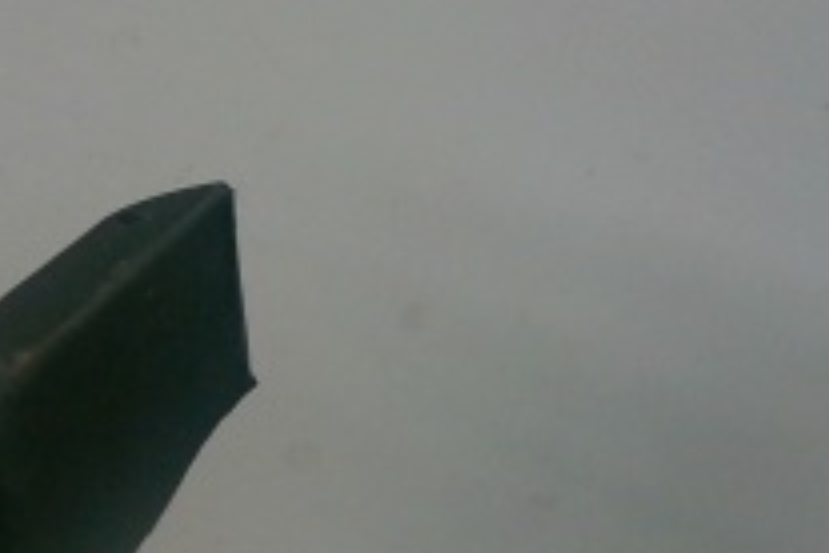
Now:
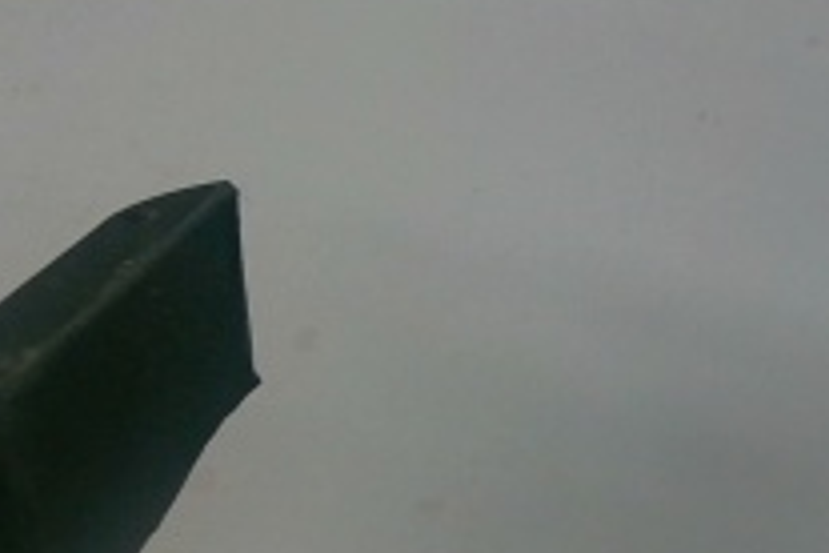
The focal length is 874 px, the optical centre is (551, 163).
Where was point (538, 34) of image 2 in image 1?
[652, 8]
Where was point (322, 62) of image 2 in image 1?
[426, 26]
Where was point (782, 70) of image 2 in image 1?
out of view
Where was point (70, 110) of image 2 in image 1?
[169, 63]
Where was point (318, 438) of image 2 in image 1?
[426, 419]
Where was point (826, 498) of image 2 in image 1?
out of view
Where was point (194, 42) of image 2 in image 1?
out of view
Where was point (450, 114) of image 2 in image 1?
[560, 88]
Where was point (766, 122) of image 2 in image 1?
out of view
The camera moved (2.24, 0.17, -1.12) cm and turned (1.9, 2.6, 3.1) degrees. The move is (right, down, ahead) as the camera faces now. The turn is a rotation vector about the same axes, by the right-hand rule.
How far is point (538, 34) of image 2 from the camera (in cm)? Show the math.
In image 1: (652, 8)
Lens distortion: small
Without the rotation = (652, 8) rotated by (-1.9, -2.6, -3.1) degrees = (604, 34)
Parallax in x = 604 - 538 = 66 px
Pixels from centre = 604 - 551 = 53 px
Depth = (focal length * move right - pixels from centre * move ahead) / parallax = (874 * 2.24 - 53 * (-1.12)) / 66 = (1957.76 - (-59.36)) / 66 = 2017.12 / 66 = 30.6 cm
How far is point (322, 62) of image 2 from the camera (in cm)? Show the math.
In image 1: (426, 26)
Lens distortion: small
Without the rotation = (426, 26) rotated by (-1.9, -2.6, -3.1) degrees = (379, 63)
Parallax in x = 379 - 322 = 57 px
Pixels from centre = 379 - 551 = -172 px
Depth = (focal length * move right - pixels from centre * move ahead) / parallax = (874 * 2.24 - (-172) * (-1.12)) / 57 = (1957.76 - 192.64) / 57 = 1765.12 / 57 = 31.0 cm
